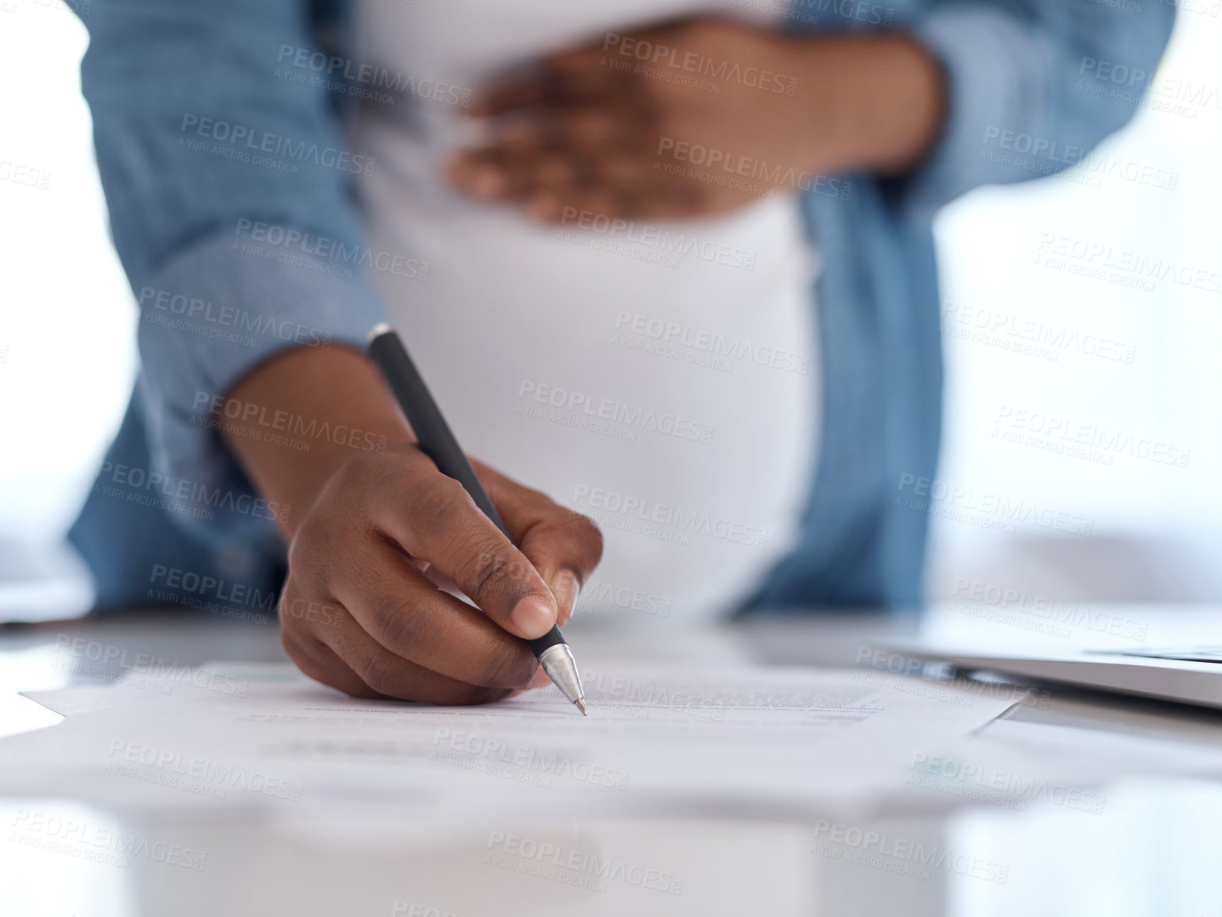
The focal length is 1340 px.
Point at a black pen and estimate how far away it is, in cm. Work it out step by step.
Location: (461, 474)
Opposite edges: (376, 327), (585, 713)
Apparent size = sqrt((585 - 376)^2 + (713 - 327)^2) = 439 px
True size: about 13.0 cm
Depth = focal length * true size / apparent size = 1340 * 13.0 / 439 = 39.7 cm
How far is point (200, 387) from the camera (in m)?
0.494
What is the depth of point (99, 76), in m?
0.557
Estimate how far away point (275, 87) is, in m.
0.570
